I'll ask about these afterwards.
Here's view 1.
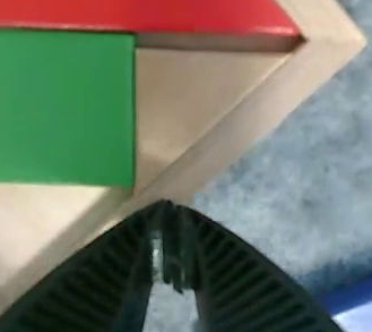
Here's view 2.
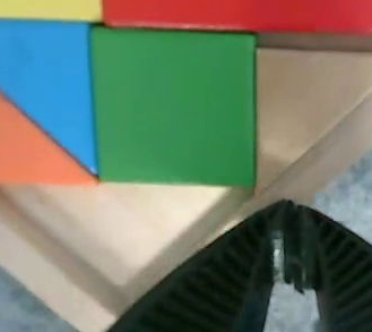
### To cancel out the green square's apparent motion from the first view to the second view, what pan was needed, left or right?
right

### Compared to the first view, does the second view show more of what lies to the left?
yes

